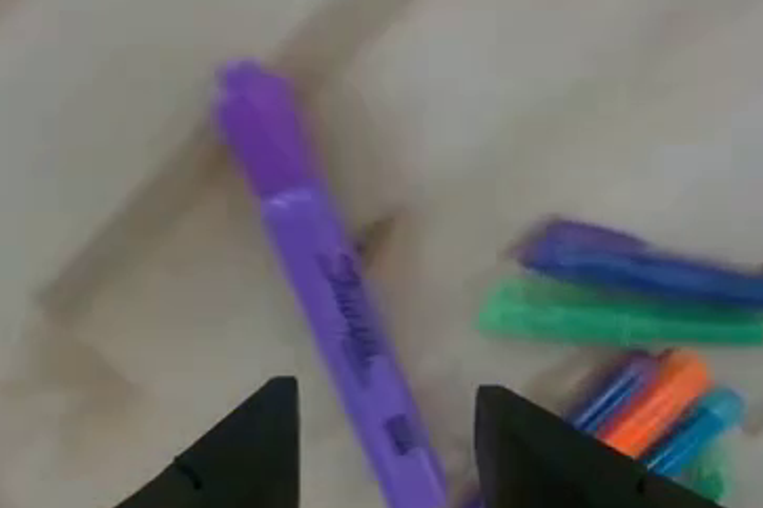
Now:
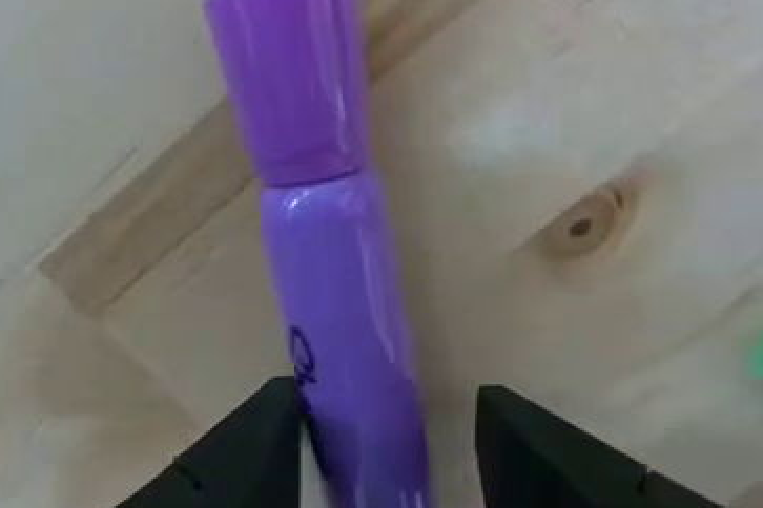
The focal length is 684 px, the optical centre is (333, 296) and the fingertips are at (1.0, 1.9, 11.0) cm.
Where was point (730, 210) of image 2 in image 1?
[449, 232]
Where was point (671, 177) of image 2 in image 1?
[412, 217]
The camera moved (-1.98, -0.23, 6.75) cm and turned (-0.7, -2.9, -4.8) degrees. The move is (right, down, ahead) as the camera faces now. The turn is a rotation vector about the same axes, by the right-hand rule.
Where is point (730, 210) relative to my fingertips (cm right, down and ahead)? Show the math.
Match in image 1: (449, 232)
Lens distortion: small
Corrected for the turn = (449, 232) rotated by (0.7, 2.9, 4.8) degrees = (490, 234)
Disparity in x = 490 - 730 = -240 px
Pixels from centre = 490 - 333 = 157 px
Depth = (focal length * move right - pixels from centre * move ahead) / disparity = (684 * (-1.98) - 157 * 6.75) / (-240) = (-1354.32 - 1059.75) / (-240) = -2414.07 / (-240) = 10.1 cm
Right of the camera = (x - centre x) * depth / focal length = (730 - 333) * 10.1 / 684 = 5.9 cm
Down from the camera = (y - centre y) * depth / focal length = (210 - 296) * 10.1 / 684 = -1.3 cm
From the fingertips = (right, down, depth) - fingertips = (5.9, -1.3, 10.1) - (1.0, 1.9, 11.0) = (4.9, -3.2, -0.9) cm
Between the fingers? no
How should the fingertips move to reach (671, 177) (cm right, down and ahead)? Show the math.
Match in image 1: (412, 217)
Lens distortion: small
Corrected for the turn = (412, 217) rotated by (0.7, 2.9, 4.8) degrees = (454, 216)
Disparity in x = 454 - 671 = -217 px
Pixels from centre = 454 - 333 = 121 px
Depth = (focal length * move right - pixels from centre * move ahead) / disparity = (684 * (-1.98) - 121 * 6.75) / (-217) = (-1354.32 - 816.75) / (-217) = -2171.07 / (-217) = 10.0 cm
Right of the camera = (x - centre x) * depth / focal length = (671 - 333) * 10.0 / 684 = 4.9 cm
Down from the camera = (y - centre y) * depth / focal length = (177 - 296) * 10.0 / 684 = -1.7 cm
From the fingertips = (right, down, depth) - fingertips = (4.9, -1.7, 10.0) - (1.0, 1.9, 11.0) = (3.9, -3.6, -1.0) cm
Between the fingers? no
